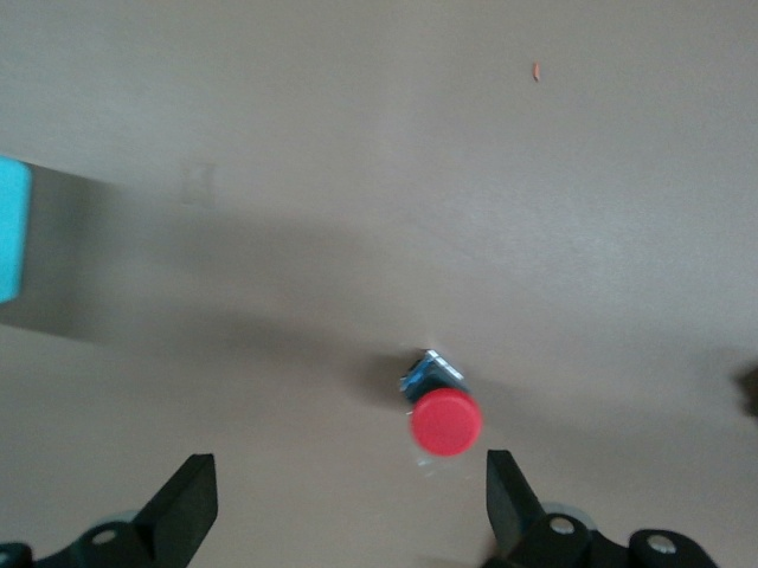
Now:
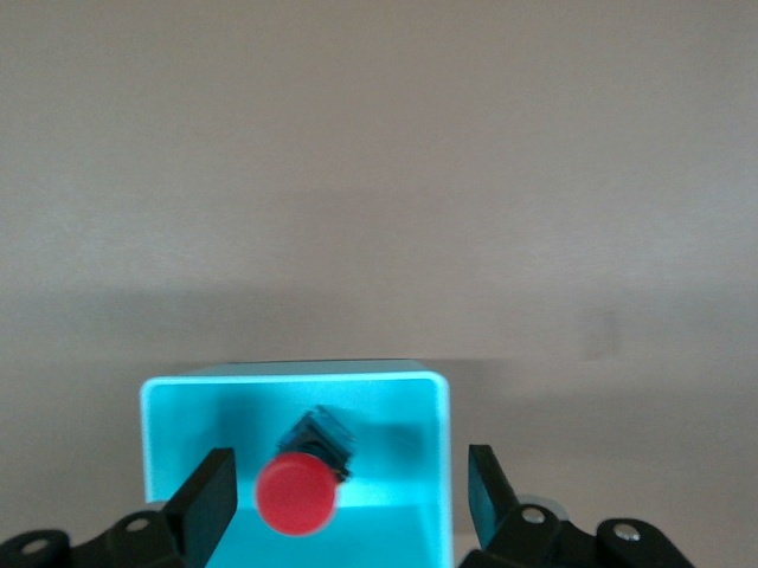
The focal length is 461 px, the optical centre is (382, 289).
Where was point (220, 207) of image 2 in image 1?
out of view
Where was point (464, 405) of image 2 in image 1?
[70, 217]
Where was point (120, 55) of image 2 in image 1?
out of view
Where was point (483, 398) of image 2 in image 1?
[88, 215]
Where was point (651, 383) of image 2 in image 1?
[241, 239]
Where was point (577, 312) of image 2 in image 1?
[185, 157]
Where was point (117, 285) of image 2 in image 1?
out of view
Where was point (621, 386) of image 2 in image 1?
[213, 234]
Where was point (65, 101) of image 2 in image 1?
out of view
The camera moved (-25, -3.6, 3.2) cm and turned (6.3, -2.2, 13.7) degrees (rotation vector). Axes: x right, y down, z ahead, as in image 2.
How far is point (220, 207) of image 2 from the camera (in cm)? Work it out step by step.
In image 1: out of view, so can't triangulate
Depth ≈ 28.2 cm
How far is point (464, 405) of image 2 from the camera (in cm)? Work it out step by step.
In image 1: (70, 217)
Lens distortion: small
Corrected for the turn = (70, 217) rotated by (-6.3, 2.2, -13.7) degrees = (94, 340)
Parallax in x = 94 − 464 = -370 px
Pixels from centre = 94 − 382 = -288 px
Depth = (focal length × move right − pixels from centre × move ahead) / parallax = (461 × (-25) − (-288) × 3.2) / (-370) = (-11525 − (-921.6)) / (-370) = -10603.4 / (-370) = 28.7 cm
